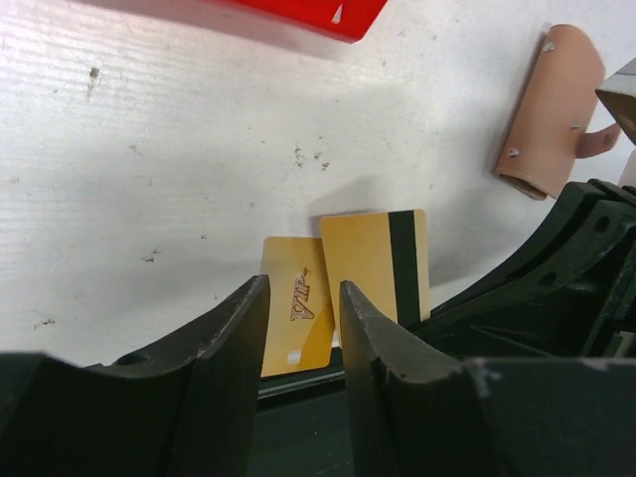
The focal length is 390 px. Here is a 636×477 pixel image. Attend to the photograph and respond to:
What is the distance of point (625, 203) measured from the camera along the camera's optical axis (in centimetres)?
16.9

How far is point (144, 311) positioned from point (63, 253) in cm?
4.4

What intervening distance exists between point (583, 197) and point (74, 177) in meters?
0.23

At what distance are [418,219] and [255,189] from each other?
0.09m

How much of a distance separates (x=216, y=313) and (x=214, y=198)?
0.10 metres

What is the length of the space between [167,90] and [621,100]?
199 millimetres

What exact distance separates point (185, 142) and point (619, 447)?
180 millimetres

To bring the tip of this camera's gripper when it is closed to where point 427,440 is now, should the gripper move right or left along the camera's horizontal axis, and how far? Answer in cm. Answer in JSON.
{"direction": "right", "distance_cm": 1.8}

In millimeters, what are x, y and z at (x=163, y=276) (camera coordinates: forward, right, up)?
(188, -74, -16)

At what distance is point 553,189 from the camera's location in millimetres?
297

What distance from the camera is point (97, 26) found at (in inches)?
5.94

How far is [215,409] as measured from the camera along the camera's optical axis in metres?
0.08

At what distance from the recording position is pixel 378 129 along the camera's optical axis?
0.739ft

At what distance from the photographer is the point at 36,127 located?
15.0 cm

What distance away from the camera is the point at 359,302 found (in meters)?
0.12

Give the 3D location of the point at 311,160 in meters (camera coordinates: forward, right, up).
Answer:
(0.210, -0.002, 0.044)

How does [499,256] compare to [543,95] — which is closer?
[543,95]

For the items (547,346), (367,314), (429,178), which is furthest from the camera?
(429,178)

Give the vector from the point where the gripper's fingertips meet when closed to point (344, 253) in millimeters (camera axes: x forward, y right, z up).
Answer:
(60, 20, 11)

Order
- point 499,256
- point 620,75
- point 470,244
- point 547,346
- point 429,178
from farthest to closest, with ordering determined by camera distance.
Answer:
point 499,256 > point 470,244 > point 429,178 > point 547,346 > point 620,75

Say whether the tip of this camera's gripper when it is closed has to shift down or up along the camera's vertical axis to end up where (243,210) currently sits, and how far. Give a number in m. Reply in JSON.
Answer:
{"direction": "up", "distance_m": 0.034}

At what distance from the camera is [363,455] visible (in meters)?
0.08

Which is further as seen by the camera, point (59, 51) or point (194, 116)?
point (194, 116)

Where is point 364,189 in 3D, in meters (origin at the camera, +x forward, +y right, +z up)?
(0.232, 0.028, 0.032)

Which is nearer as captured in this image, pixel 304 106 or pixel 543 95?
pixel 304 106

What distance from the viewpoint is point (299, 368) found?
0.789 feet

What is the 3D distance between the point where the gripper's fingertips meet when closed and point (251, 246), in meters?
0.07
